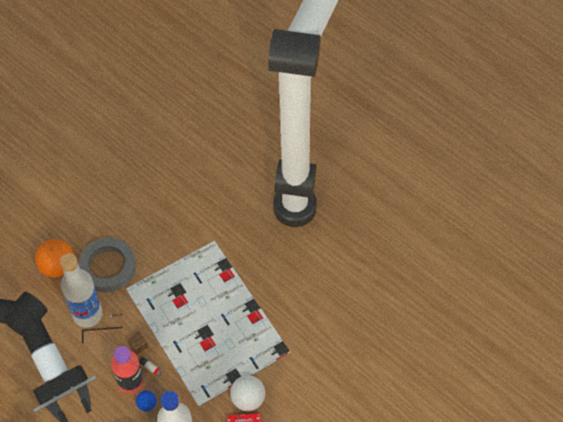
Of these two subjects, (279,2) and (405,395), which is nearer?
(405,395)

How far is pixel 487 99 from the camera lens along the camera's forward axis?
96.28 inches

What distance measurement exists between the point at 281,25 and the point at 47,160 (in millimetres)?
639

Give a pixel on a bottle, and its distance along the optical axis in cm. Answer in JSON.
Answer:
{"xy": [127, 370], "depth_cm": 200.3}

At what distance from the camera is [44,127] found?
2405 mm

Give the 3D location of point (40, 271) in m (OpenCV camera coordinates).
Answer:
(-0.487, 0.122, 2.182)

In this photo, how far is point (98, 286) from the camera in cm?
217.9

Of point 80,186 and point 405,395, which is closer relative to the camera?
point 405,395

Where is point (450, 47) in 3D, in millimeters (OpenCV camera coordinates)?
(396, -382, 2521)

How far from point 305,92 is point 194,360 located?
0.610 meters

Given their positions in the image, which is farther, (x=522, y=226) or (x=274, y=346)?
(x=522, y=226)

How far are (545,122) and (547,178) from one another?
15.0 cm

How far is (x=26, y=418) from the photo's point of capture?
2063mm

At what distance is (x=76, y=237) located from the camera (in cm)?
226.2

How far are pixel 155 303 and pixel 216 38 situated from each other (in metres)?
0.697

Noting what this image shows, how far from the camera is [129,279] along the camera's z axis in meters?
2.203

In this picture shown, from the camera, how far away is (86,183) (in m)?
2.330

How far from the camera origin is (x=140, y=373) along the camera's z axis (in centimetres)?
205.5
